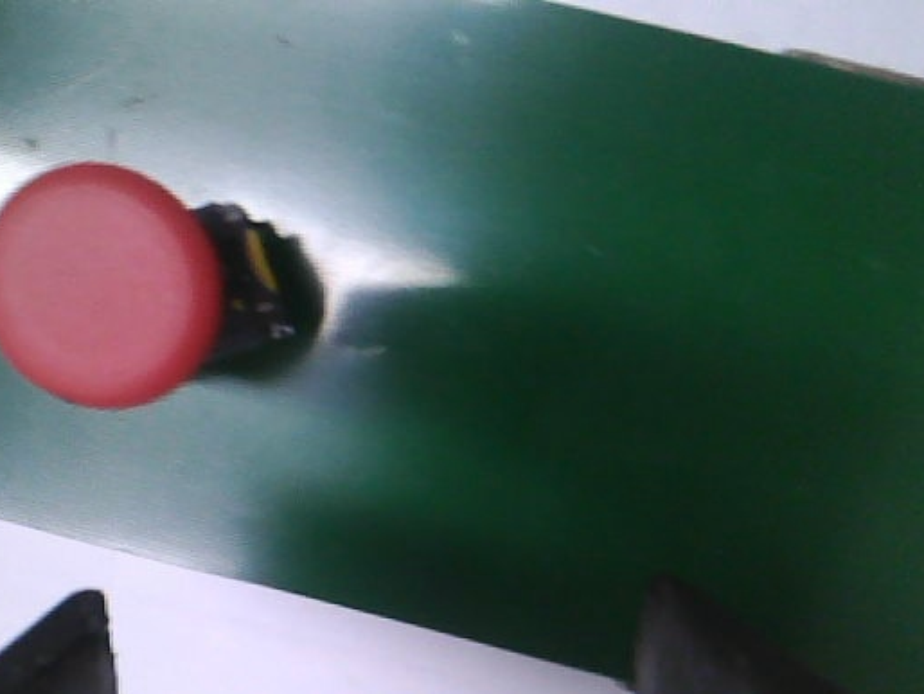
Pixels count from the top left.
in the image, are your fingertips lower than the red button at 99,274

Yes.

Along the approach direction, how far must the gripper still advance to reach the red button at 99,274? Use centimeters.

2.9 cm or so.

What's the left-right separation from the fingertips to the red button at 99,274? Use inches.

Around 1.6 in to the left.

